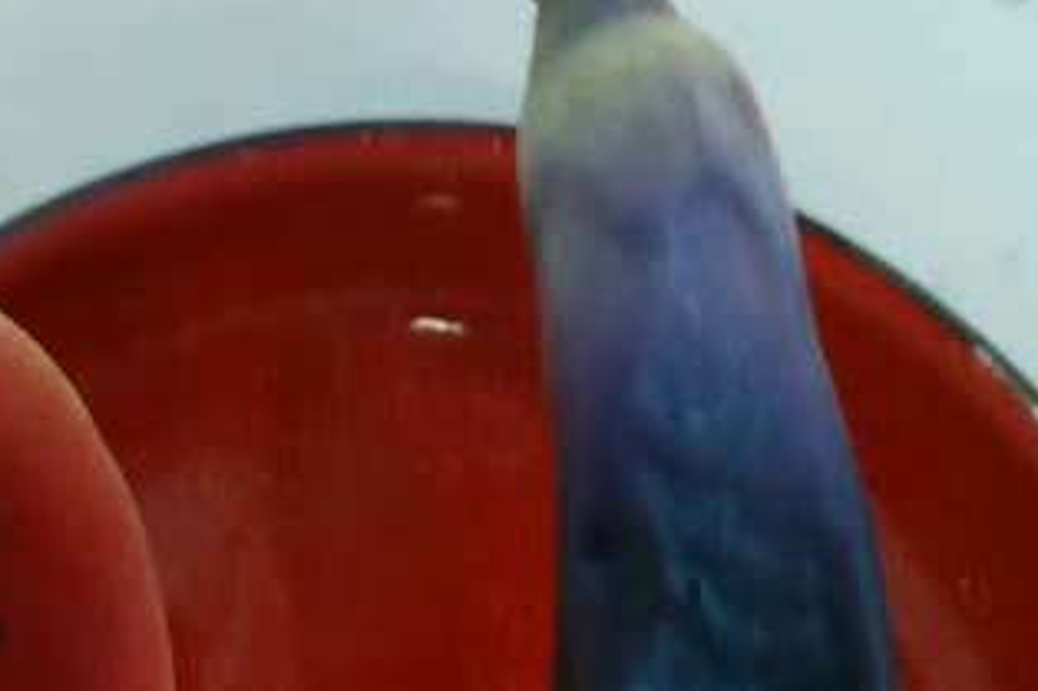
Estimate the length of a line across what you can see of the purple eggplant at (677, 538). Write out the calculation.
Physical span ≈ 2.4 cm
Edges: (564, 547), (870, 525)
Span in pixels = √((870 − 564)² + (547 − 525)²) = 307 px
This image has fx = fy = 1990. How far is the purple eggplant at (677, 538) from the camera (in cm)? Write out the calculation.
Depth = focal length × physical span / span in pixels = 1990 × 2.4 / 307 = 15.6 cm
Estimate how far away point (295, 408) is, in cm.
33.7
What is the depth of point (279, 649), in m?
0.330
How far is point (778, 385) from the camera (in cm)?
15.5
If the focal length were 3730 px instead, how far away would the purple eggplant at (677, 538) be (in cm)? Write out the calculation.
Depth = focal length × physical span / span in pixels = 3730 × 2.4 / 307 = 29.2 cm
